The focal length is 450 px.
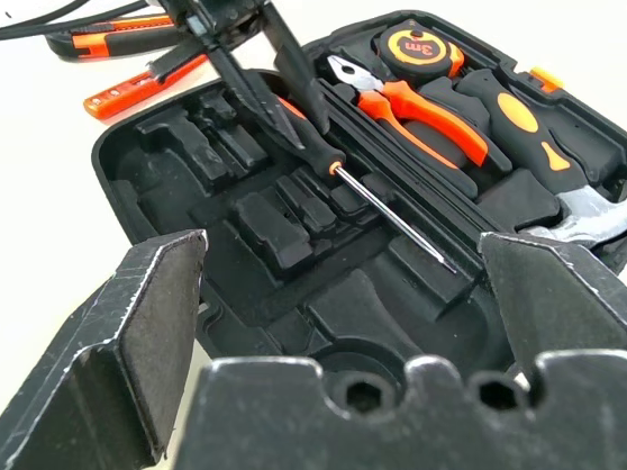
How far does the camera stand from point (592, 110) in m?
0.296

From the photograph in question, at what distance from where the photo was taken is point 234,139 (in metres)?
0.281

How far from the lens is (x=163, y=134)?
27.6 cm

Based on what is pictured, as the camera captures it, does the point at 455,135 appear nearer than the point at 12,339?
No

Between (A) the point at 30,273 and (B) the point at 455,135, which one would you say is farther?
(B) the point at 455,135

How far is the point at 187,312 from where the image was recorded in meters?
0.087

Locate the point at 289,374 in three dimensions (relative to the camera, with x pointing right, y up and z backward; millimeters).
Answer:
(-3, -16, -50)

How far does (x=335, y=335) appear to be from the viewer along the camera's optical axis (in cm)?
20.4

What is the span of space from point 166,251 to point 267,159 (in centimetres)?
20.6

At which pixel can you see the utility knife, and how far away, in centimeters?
(119,41), 34.5 centimeters

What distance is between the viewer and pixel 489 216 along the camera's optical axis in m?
0.242

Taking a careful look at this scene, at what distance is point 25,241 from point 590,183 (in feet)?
1.091

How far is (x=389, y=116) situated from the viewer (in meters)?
0.286

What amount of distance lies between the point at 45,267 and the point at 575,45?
403mm

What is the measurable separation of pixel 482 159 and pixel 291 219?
127 millimetres

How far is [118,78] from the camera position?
13.09 inches

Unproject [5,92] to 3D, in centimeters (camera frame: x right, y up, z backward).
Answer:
(-22.3, 10.3, -32.0)

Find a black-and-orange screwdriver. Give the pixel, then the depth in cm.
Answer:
(393, 217), 24.8 cm

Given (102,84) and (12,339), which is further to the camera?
(102,84)
